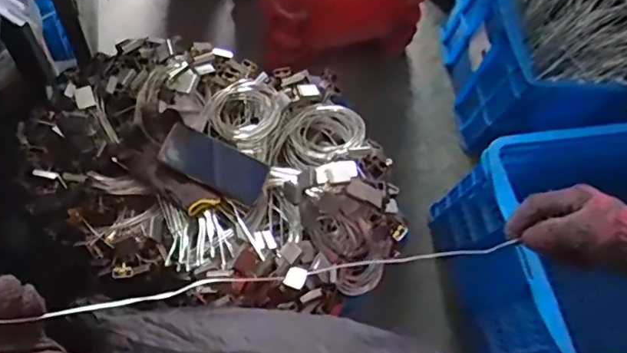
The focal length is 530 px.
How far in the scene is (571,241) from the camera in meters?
0.578

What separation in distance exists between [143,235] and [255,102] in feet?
0.930

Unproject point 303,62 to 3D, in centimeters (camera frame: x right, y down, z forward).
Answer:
(-3.5, -30.7, 143.9)

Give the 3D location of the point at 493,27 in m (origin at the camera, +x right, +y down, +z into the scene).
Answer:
(0.406, -0.350, 1.331)

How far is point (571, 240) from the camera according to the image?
0.577 m

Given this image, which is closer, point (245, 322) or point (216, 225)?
point (245, 322)

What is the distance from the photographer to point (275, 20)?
1.333 meters

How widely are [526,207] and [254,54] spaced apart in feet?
3.341

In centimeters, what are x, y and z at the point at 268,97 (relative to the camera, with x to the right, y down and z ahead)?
(-7.7, -12.8, 85.6)

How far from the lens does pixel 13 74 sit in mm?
917

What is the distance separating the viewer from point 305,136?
0.908m

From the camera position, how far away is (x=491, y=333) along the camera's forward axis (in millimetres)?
1153

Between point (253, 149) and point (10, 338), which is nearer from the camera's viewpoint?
point (10, 338)

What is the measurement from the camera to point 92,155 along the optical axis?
738 mm

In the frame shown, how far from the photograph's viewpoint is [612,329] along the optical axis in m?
1.267

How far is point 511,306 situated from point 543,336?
0.226ft

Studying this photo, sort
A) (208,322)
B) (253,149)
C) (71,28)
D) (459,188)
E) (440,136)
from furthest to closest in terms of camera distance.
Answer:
(440,136), (459,188), (71,28), (253,149), (208,322)

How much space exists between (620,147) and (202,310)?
1.150 m

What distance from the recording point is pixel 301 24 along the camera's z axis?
133.7 cm

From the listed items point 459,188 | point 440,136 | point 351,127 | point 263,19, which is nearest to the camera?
point 351,127

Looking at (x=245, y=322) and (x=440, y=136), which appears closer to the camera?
(x=245, y=322)

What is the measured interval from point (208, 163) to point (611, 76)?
1.067 m

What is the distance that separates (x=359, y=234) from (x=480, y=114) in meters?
0.669
